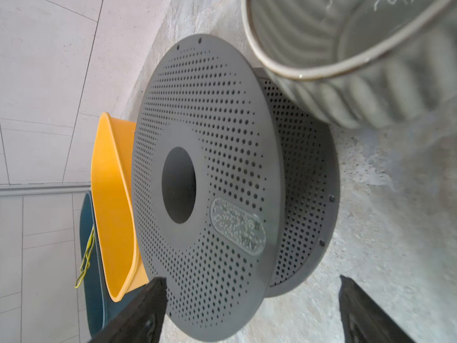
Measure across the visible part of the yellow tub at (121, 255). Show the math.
True span: about 22.4 cm
Opposite edges: (110, 117), (124, 294)
Span in pixels = sqrt((124 - 110)^2 + (294 - 117)^2) = 178 px
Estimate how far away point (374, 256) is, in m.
0.127
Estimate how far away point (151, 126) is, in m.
0.192
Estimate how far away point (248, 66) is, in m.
0.107
